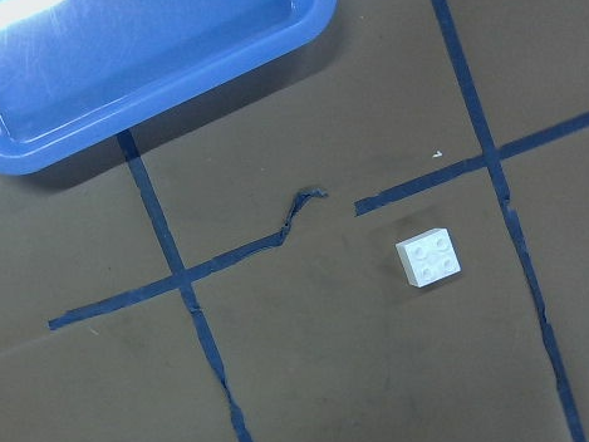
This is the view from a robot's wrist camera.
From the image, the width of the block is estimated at 3.5 centimeters.
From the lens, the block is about 40.3 centimeters away.
